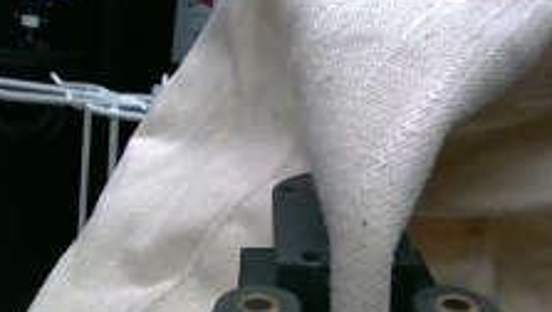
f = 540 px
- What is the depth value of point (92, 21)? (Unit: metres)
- Around 1.633 metres.
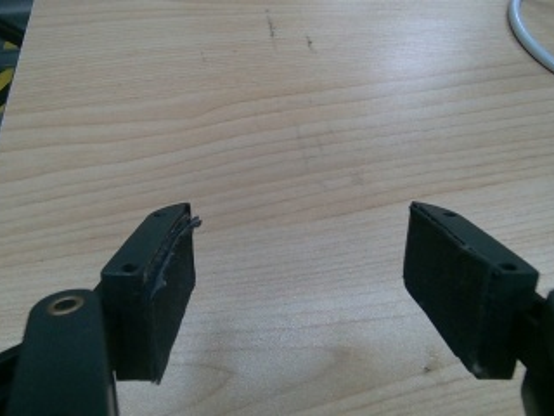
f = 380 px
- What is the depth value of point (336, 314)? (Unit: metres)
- Around 0.137 metres.
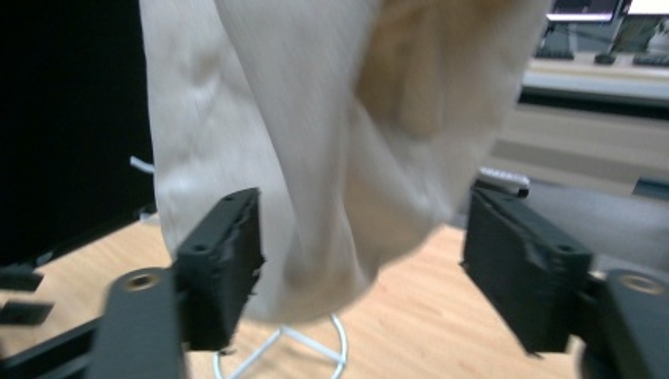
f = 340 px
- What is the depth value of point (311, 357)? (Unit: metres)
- Around 0.343 metres.
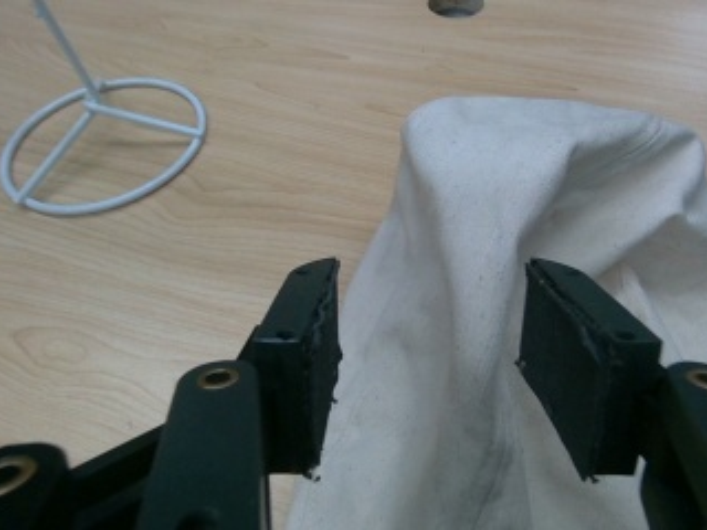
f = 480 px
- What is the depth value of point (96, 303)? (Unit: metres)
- Around 0.266 metres.
